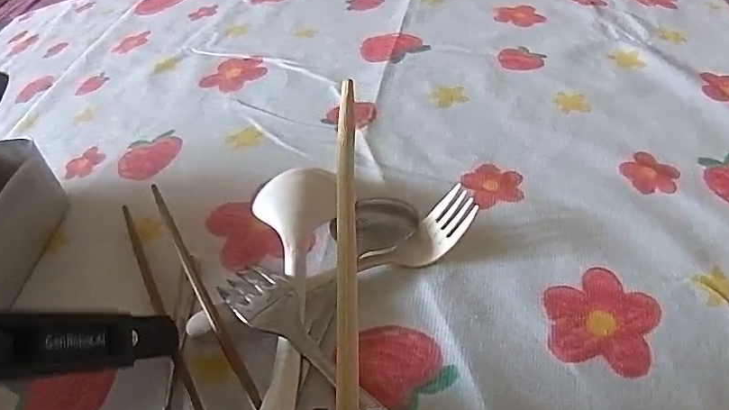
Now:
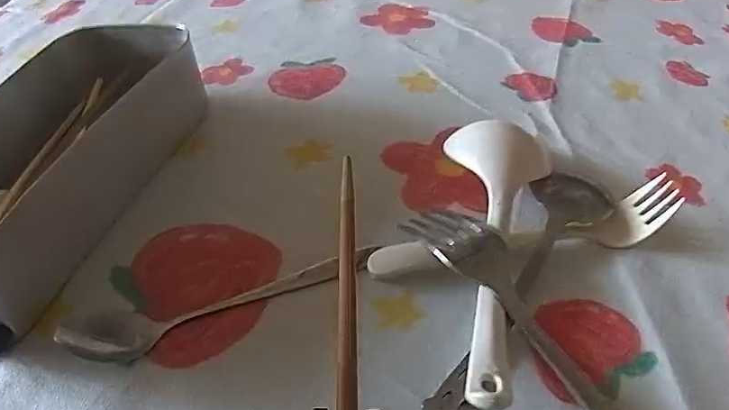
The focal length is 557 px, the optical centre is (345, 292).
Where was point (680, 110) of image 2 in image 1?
[505, 101]
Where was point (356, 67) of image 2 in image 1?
[191, 135]
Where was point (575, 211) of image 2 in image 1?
[377, 238]
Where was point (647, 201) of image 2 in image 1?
[448, 213]
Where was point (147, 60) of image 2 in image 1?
[8, 171]
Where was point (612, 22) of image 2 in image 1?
[445, 24]
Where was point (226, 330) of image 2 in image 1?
[84, 406]
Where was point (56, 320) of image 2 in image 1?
out of view
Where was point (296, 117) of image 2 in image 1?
[139, 197]
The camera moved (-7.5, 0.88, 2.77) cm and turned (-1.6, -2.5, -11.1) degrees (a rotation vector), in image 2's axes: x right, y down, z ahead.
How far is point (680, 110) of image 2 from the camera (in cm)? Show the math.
Match in image 1: (505, 101)
Lens distortion: too large to triangulate
Depth ≈ 29.6 cm
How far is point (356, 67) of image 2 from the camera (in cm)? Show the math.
Match in image 1: (191, 135)
Lens distortion: too large to triangulate
Depth ≈ 34.2 cm
